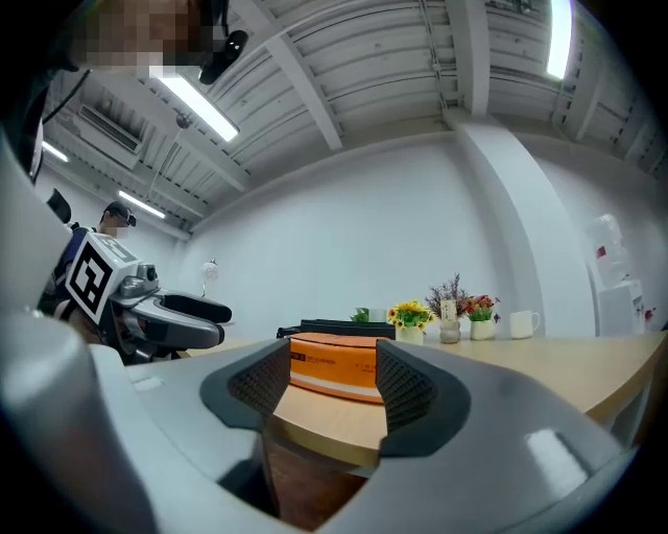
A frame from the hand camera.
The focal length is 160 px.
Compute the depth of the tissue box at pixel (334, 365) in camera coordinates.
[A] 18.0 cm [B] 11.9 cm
A
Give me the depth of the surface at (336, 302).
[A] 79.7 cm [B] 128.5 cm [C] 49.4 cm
B
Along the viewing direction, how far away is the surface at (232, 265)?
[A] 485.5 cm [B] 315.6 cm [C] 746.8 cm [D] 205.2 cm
D
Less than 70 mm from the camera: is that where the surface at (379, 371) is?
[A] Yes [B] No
B
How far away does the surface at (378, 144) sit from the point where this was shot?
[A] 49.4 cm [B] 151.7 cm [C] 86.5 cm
B
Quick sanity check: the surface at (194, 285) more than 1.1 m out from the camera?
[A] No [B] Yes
B
